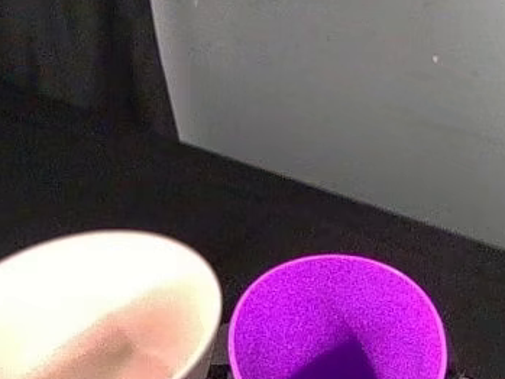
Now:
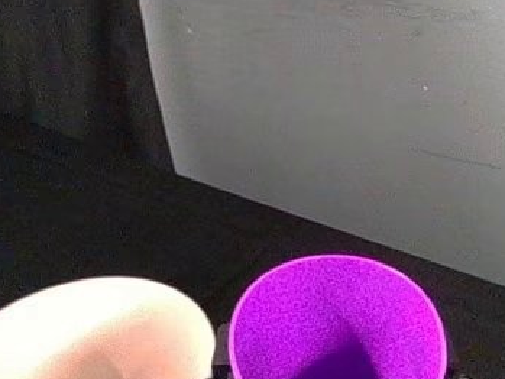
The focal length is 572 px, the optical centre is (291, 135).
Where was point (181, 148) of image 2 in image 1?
[186, 117]
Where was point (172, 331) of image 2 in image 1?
[177, 287]
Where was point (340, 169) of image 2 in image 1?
[348, 143]
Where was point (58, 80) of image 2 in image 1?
[63, 51]
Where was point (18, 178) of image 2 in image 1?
[22, 144]
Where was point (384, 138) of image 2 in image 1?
[392, 111]
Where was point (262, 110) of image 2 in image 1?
[269, 83]
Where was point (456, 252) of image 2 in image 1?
[464, 227]
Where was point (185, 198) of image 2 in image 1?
[191, 165]
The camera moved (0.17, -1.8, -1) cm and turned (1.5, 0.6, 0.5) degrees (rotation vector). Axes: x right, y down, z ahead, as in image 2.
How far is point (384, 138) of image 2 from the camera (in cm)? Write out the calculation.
In image 1: (392, 111)
Lens distortion: small
Without the rotation = (392, 111) rotated by (-1.5, -0.6, -0.5) degrees = (386, 125)
Shift in y = 125 - 138 = -13 px
Pixels from centre = 125 - 135 = -10 px
Depth = (focal length × move down - pixels from centre × move ahead) / shift = (572 × (-1.8) - (-10) × (-1)) / (-13) = (-1029.6 - 10) / (-13) = -1039.6 / (-13) = 80.0 cm
